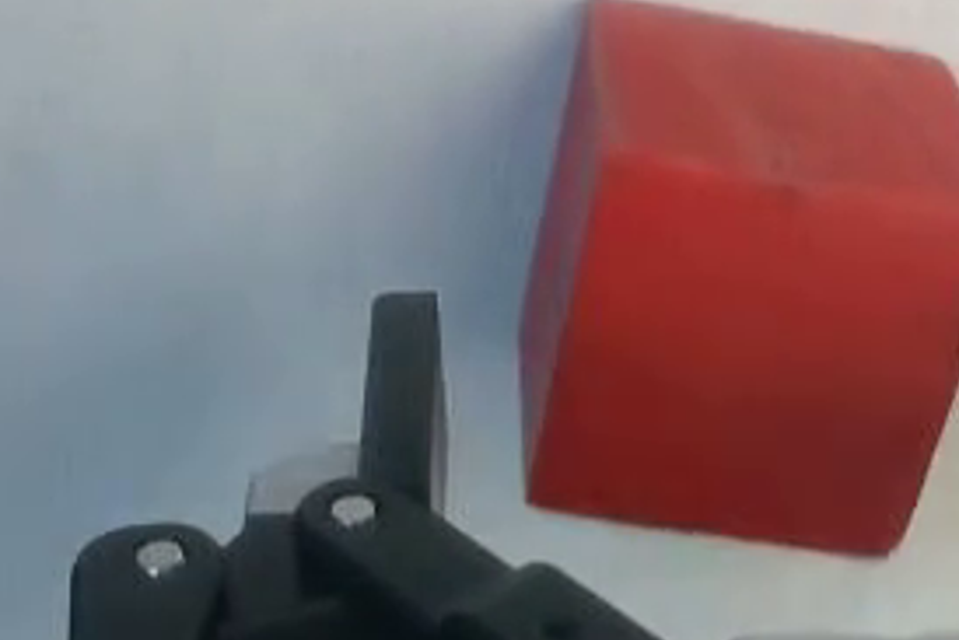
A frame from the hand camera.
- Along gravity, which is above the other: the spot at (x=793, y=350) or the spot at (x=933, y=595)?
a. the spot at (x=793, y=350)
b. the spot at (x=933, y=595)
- a.
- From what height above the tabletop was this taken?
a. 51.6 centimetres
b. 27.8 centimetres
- b.
